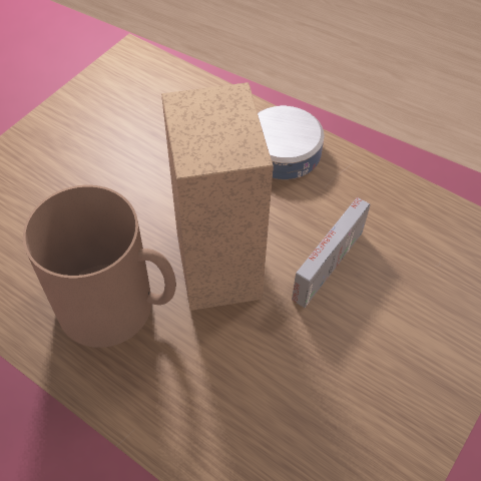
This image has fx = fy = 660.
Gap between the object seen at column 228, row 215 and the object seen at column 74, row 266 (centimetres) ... 1.0 centimetres
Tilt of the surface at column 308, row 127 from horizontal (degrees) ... 0 degrees
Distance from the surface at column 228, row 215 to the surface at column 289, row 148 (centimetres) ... 20.9 centimetres
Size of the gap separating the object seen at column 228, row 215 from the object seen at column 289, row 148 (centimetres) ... 6.7 centimetres
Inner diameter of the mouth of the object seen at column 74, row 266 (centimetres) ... 8.8 centimetres
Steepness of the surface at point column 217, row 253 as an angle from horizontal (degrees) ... 90 degrees
